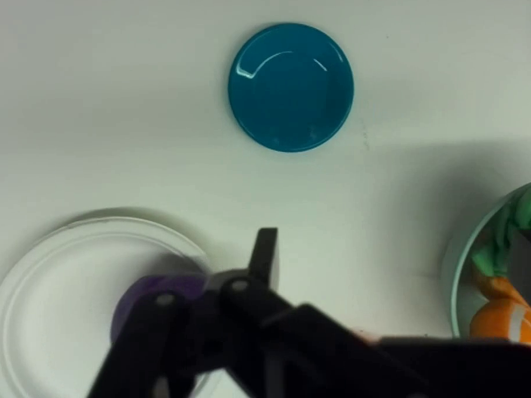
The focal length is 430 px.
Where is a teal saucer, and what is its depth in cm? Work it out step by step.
Position in the image: (291, 88)
Endpoints: (290, 23), (290, 152)
Apparent span = 152 - 23 = 129 px
Physical span ≈ 10.1 cm
Depth = focal length × physical span / apparent span = 430 × 10.1 / 129 = 33.7 cm
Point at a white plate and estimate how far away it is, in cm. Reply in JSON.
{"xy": [51, 304], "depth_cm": 32.8}
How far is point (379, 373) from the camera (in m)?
0.076
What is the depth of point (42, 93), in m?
0.319
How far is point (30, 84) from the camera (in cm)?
31.8
